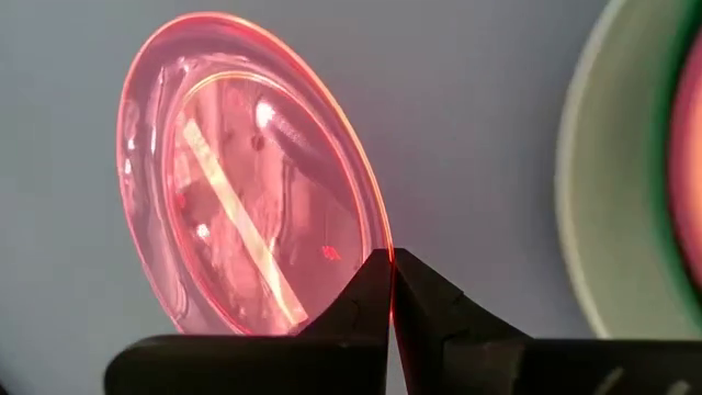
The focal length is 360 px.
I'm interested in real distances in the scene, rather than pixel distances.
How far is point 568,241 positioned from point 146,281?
240mm

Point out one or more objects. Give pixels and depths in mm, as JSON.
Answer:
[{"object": "white plate", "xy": [598, 187], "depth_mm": 136}]

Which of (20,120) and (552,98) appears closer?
(552,98)

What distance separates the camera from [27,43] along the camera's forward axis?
0.237 metres

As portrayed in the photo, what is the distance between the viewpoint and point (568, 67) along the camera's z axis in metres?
0.152

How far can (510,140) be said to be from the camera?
0.160 m

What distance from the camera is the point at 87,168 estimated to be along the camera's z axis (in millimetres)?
232

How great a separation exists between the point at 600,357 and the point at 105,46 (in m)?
0.281

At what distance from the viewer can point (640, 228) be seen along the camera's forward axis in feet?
0.407

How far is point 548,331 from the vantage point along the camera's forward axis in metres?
0.162

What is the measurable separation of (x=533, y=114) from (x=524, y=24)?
0.130 feet

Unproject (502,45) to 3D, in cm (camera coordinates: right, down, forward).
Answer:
(6.7, -7.0, 15.8)

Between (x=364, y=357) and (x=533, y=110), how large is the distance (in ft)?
0.510

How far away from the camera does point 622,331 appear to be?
0.130 meters

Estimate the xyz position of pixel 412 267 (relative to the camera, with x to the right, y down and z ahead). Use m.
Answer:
(0.015, 0.017, 0.090)

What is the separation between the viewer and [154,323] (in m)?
0.228

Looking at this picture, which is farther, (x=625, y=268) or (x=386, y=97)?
(x=386, y=97)
